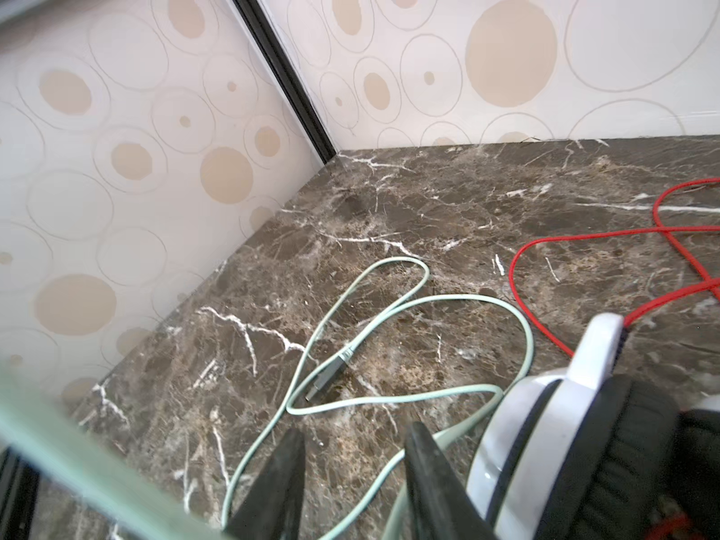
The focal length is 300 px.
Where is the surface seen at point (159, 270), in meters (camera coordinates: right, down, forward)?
(-0.388, 0.000, 0.580)

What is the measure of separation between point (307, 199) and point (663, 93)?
495 mm

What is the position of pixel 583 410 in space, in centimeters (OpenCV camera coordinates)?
(7.8, 4.6, 10.8)

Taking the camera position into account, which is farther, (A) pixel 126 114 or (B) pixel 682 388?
(A) pixel 126 114

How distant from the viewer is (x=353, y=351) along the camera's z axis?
298 mm

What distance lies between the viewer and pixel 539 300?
0.25 meters

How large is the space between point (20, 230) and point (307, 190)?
454 millimetres

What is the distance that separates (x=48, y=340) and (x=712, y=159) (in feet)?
2.88

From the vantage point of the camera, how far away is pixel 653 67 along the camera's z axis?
27.6 cm

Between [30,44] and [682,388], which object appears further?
[30,44]

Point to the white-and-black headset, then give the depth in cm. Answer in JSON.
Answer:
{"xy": [533, 434], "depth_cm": 11.1}

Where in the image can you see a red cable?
(719,228)

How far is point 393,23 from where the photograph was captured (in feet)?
1.35

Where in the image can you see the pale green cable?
[462, 297]

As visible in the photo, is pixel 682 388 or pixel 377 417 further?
pixel 377 417

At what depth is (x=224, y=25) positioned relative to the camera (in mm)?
550

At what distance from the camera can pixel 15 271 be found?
1.502 feet

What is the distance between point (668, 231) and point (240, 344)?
43.6cm

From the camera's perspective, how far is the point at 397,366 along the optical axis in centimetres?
26.6

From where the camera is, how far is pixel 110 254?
526 mm
